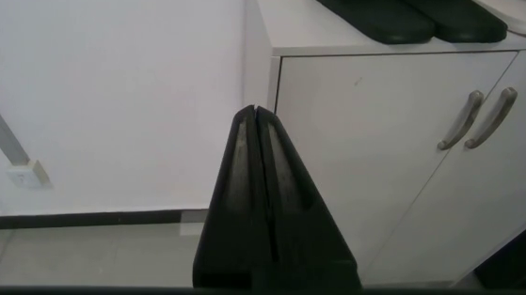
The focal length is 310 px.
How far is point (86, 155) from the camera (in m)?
0.765
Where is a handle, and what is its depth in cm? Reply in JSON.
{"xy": [508, 94], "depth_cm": 33.5}
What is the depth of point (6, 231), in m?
0.945
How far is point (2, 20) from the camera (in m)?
0.537
